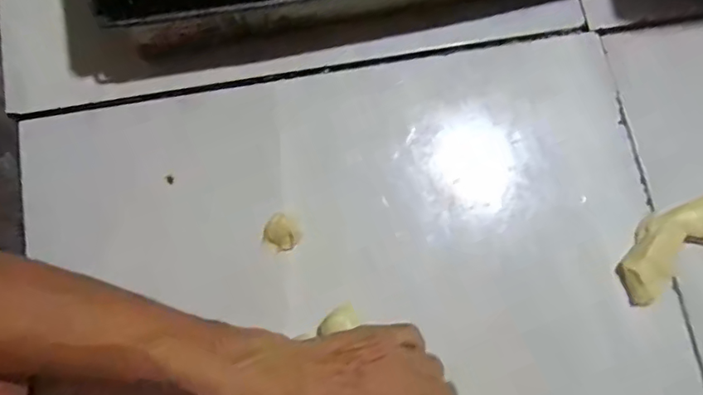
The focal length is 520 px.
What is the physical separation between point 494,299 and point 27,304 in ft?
2.213

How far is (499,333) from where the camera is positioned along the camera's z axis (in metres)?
0.794

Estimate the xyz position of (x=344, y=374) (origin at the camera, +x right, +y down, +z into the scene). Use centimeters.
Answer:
(-0.4, 10.9, 31.8)

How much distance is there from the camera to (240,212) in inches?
17.12

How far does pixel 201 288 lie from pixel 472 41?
12.47 inches

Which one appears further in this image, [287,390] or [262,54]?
[262,54]

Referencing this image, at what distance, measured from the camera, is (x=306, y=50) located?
44.6 cm

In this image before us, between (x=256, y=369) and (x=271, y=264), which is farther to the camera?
(x=271, y=264)

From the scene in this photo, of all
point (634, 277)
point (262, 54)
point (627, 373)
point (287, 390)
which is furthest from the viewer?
point (627, 373)

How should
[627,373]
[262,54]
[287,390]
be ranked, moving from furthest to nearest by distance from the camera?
[627,373] > [262,54] > [287,390]

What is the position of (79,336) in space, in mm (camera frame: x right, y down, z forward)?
(-155, 79, 295)

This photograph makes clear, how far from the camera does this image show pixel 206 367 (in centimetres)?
30.1

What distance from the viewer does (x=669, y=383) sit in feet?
2.105

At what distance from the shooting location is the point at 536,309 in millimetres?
783

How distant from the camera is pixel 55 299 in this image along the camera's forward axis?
30.2cm

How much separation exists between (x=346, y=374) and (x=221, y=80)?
262 millimetres

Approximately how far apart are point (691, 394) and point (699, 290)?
0.136 meters

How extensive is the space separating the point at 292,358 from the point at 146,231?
17.8 cm

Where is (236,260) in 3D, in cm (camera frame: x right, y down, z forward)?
(-9.9, 5.4, 44.3)

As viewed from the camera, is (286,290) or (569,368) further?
(569,368)

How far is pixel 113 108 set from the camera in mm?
430

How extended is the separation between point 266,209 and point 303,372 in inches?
6.49

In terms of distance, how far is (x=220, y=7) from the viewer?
37.5 cm
